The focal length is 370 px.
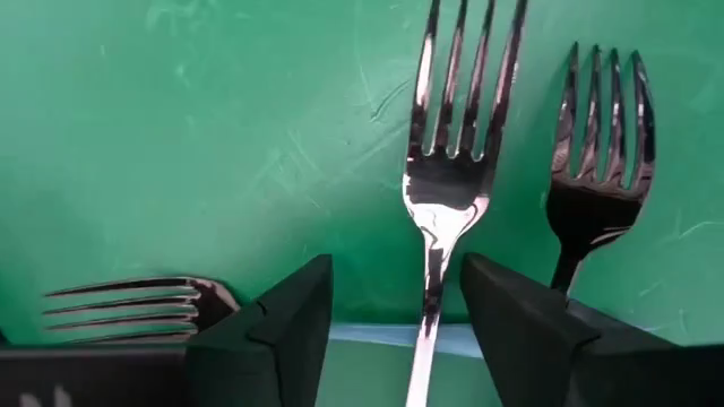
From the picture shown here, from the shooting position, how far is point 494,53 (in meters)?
0.10

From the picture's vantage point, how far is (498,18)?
9.4 cm

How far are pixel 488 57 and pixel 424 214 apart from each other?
0.145 ft

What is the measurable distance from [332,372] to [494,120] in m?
0.09

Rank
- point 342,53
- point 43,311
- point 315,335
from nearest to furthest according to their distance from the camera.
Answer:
point 315,335 < point 342,53 < point 43,311

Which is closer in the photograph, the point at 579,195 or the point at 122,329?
the point at 579,195

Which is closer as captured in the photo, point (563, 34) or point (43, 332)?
point (563, 34)

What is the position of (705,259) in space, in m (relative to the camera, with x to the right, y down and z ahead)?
(0.089, 0.014, 0.095)

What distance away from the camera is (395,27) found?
100 millimetres

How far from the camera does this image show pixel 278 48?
0.344 feet

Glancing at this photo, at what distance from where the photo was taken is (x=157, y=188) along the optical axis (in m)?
0.11

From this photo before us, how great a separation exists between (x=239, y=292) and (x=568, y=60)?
0.11 m

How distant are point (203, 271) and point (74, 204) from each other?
49 millimetres

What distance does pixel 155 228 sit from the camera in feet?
0.38

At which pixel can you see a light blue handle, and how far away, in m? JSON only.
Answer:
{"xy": [362, 337], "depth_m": 0.109}

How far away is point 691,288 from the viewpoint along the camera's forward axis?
0.10m

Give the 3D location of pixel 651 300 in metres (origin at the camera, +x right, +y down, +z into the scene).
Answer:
(0.077, 0.025, 0.098)

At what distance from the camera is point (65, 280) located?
123 millimetres
